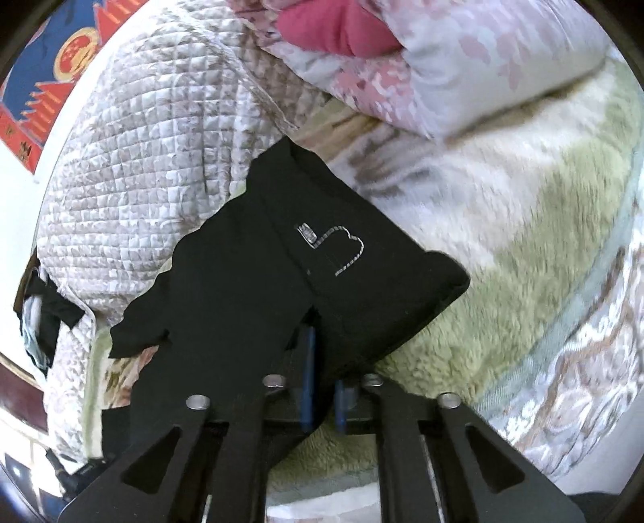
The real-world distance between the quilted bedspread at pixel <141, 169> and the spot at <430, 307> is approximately 22.8 inches.
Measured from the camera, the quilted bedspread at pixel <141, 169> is 15.9 inches away.
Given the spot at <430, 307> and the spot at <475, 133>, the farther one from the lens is the spot at <475, 133>.
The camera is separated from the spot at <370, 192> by 7.6 inches.
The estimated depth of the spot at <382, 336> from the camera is 4.4 inches.
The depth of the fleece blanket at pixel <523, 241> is 3.8 inches.
